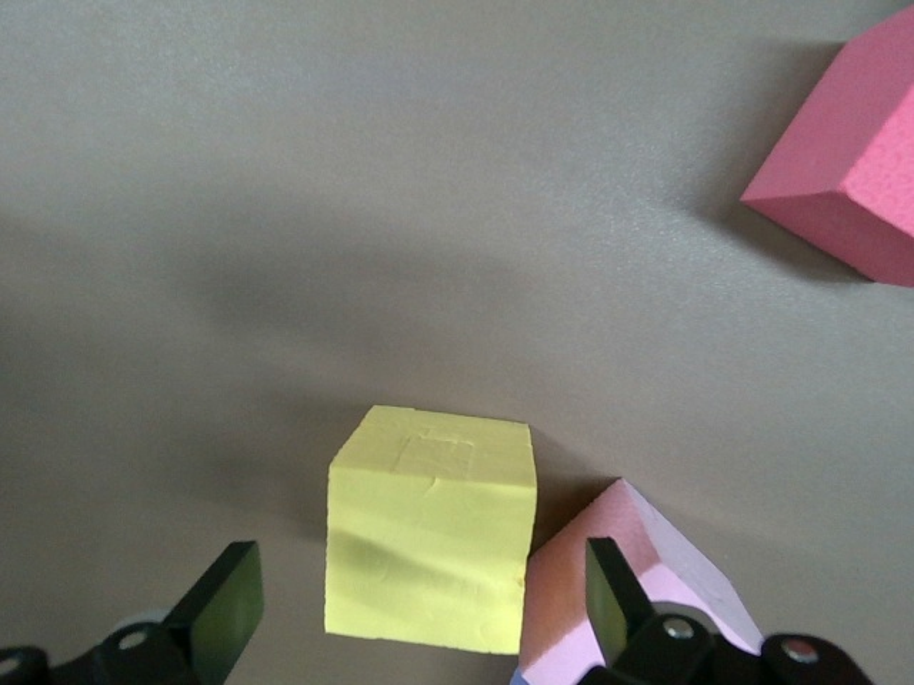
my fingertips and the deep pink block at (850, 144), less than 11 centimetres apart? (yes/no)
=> No.
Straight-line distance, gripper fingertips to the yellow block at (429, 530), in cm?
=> About 0.6 centimetres.
